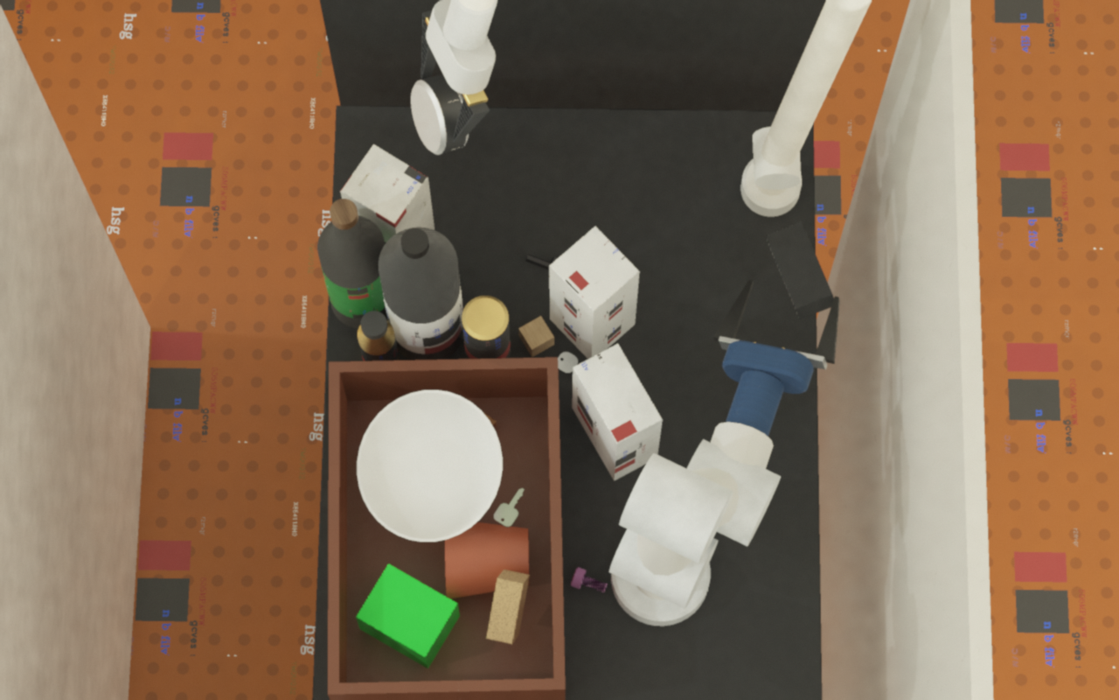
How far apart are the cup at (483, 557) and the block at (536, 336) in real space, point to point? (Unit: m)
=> The vector from the cup at (483, 557) to the block at (536, 336) has a length of 0.29 meters.
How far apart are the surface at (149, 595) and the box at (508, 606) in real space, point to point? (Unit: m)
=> The vector from the surface at (149, 595) to the box at (508, 606) has a length of 1.21 meters.
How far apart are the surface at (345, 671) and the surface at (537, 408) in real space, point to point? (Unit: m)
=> The vector from the surface at (345, 671) to the surface at (537, 408) has a length of 0.38 meters.
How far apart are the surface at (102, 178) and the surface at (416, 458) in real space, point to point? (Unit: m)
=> The vector from the surface at (102, 178) to the surface at (416, 458) has a length of 1.36 meters.
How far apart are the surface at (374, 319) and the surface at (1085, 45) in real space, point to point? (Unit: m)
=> The vector from the surface at (374, 319) to the surface at (1085, 45) has a length of 1.70 meters.
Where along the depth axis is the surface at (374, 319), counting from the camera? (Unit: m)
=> The depth of the surface at (374, 319) is 3.14 meters.
